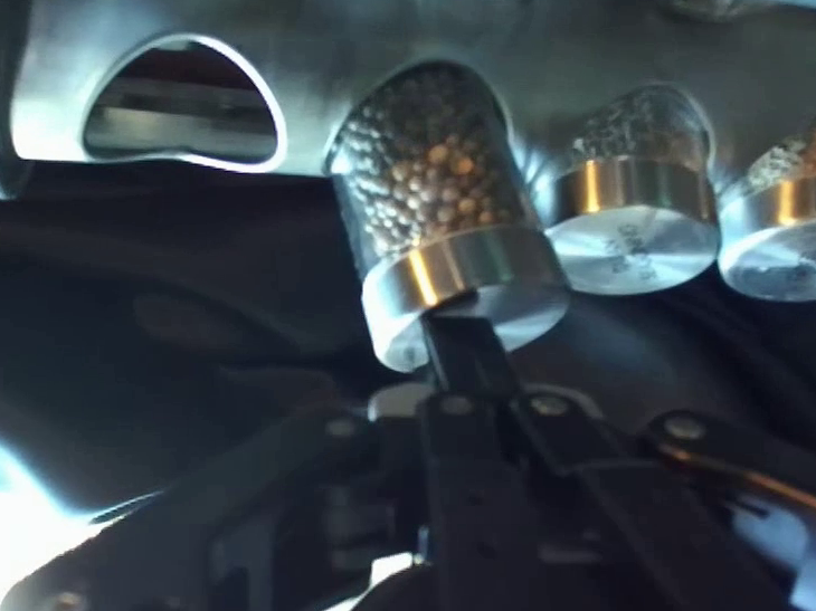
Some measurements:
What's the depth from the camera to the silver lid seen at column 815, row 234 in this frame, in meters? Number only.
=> 0.191
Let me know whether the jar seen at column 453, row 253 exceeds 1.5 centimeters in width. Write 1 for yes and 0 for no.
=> 1
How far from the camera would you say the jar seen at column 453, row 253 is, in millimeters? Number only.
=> 159
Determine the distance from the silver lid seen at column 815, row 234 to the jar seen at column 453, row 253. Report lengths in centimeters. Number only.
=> 9.6
